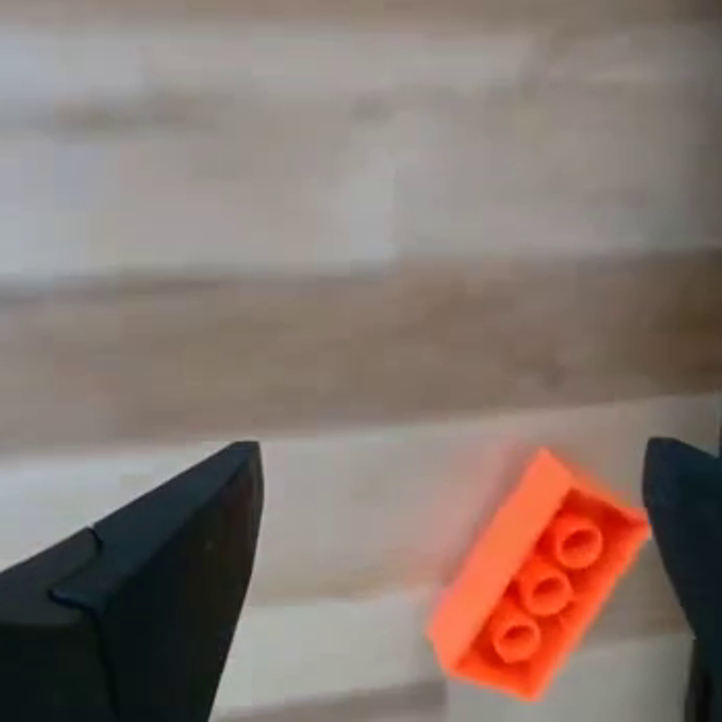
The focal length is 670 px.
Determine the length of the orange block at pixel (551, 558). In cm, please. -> 6.7
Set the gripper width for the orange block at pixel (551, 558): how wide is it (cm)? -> 3.9
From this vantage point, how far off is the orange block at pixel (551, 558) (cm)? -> 18.8
